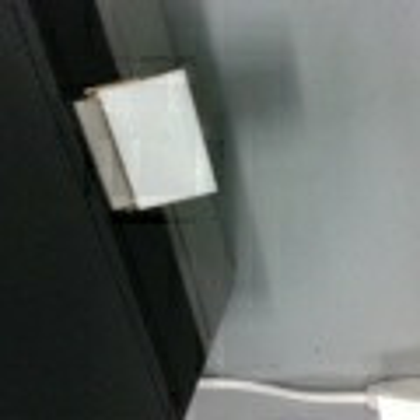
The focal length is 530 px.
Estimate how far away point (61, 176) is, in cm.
19.6
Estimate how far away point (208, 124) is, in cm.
29.6
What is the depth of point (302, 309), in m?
0.336
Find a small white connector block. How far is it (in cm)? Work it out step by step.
Position in the image: (145, 138)
Edges: (129, 82), (162, 204)
Size in the image = √((162 - 129)² + (204 - 82)²) = 126 px
Real size ≈ 4.4 cm
Depth = focal length · real size / size in the image = 530 · 4.4 / 126 = 18.5 cm
